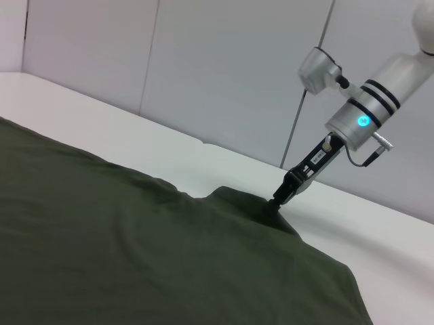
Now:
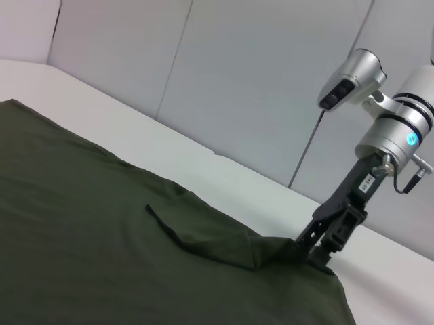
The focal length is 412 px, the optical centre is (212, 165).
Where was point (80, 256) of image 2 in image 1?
[74, 268]
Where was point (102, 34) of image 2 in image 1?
[74, 35]
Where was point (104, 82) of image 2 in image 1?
[83, 83]
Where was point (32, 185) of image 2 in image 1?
[18, 201]
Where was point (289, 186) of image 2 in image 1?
[281, 166]
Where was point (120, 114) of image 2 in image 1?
[102, 114]
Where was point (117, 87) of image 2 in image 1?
[96, 86]
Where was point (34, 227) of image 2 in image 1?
[25, 244]
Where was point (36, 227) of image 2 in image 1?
[27, 244]
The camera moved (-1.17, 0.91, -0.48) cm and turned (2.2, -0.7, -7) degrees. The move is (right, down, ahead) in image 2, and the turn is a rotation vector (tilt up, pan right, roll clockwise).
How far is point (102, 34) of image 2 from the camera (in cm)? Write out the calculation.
Same point in image 1: (74, 35)
Lens distortion: small
With the camera's turn undone = (74, 35) rotated by (-2.2, 0.7, 7) degrees = (97, 37)
Shift in x = 97 - 102 = -5 px, too small to triangulate
Estimated depth: about 104.8 cm
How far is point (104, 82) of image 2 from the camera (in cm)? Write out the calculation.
Same point in image 1: (83, 83)
Lens distortion: small
With the camera's turn undone = (83, 83) rotated by (-2.2, 0.7, 7) degrees = (99, 85)
Shift in x = 99 - 104 = -5 px, too small to triangulate
Estimated depth: about 107.4 cm
